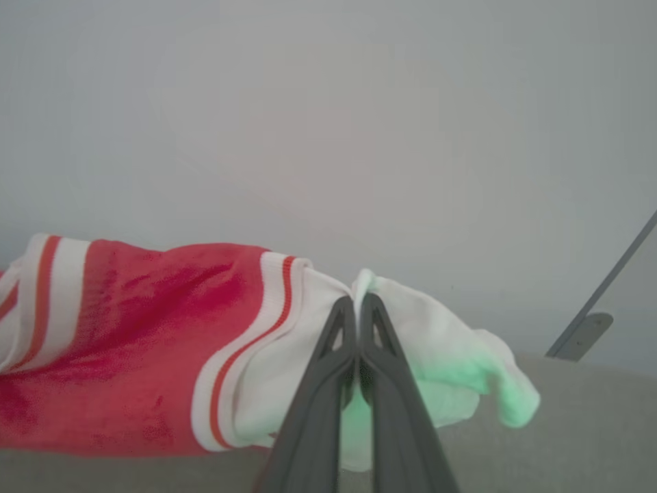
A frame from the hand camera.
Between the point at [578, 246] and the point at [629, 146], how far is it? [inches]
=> 4.6 in
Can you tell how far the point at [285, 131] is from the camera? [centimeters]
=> 32.3 cm
